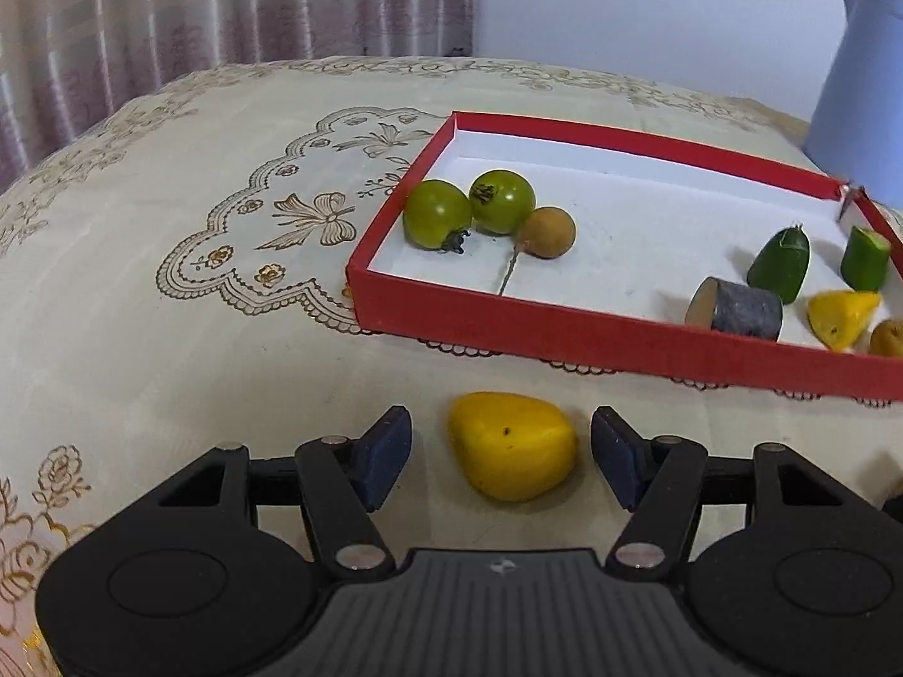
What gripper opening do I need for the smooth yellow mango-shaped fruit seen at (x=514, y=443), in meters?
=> Probably around 0.040 m.
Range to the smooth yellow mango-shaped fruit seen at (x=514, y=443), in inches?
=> I'd estimate 5.5 in.
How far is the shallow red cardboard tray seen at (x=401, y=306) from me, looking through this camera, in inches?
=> Close to 7.3 in.
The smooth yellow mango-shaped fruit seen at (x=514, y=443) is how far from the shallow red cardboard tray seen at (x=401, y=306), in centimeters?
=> My estimate is 7.6 cm.
